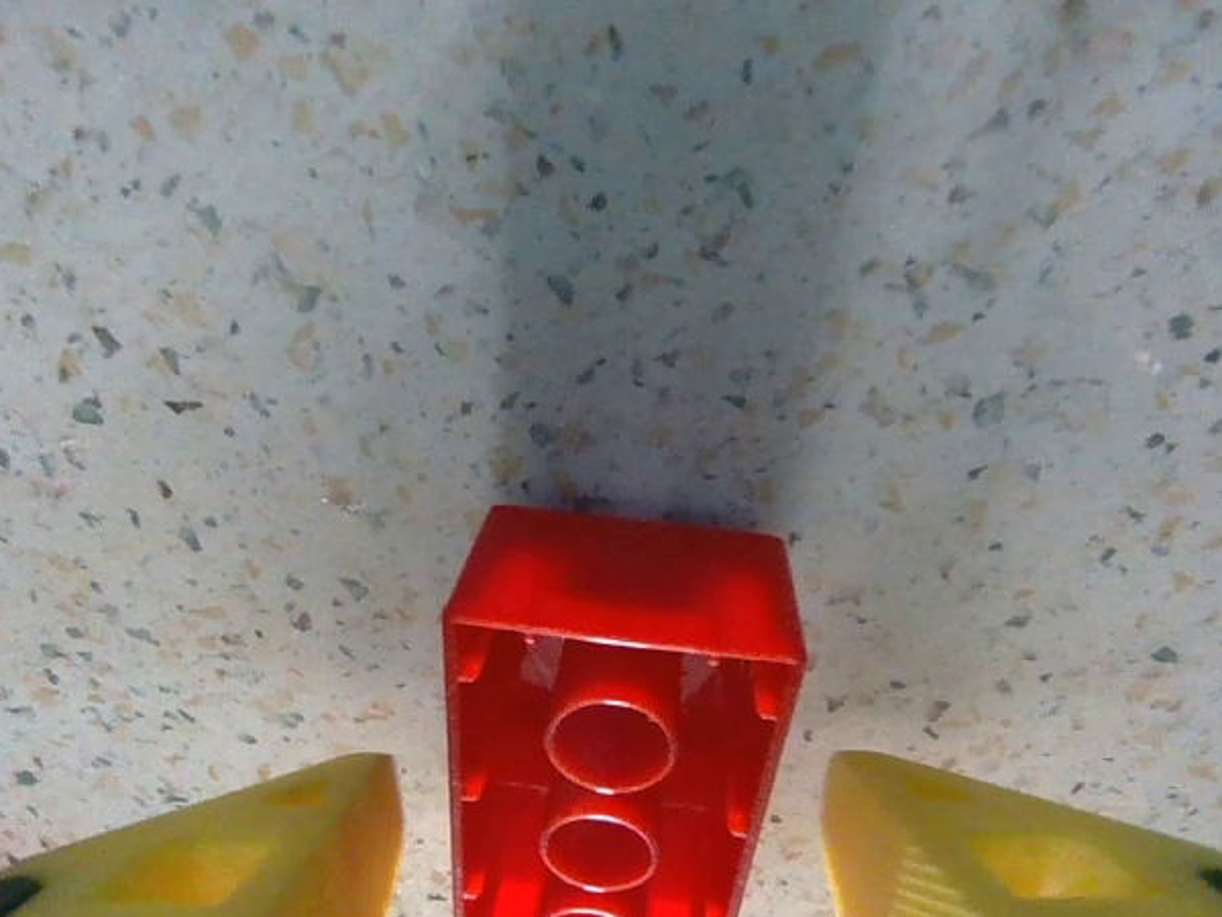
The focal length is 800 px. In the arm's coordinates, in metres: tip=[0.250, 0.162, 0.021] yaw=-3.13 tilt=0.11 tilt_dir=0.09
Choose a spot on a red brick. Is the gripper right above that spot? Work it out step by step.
Red brick: pixel (622, 757)
Spot straight below the gripper: (611, 793)
Gap right in the image: about 0.002 m
Gap up in the image: about 0.015 m
Image right, in the arm's axes = (cos(yaw), sin(yaw)) = (cos(-3.13), sin(-3.13)) = (-1.000, -0.012)
Image up, in the arm's axes = (-sin(yaw), cos(yaw)) = (0.012, -1.000)
Move = gap right * image right + gap up * image up = 0.002 * (-1.000, -0.012) + 0.015 * (0.012, -1.000) = (-0.002, -0.015) m
New position = tip + move = (0.250, 0.162) + (-0.002, -0.015) = (0.248, 0.147) m
Length of the move = sqrt((-0.002)^2 + (-0.015)^2) = 0.015 m
Lined up (within 0.02 m)? 0.015 < 0.02, so yes
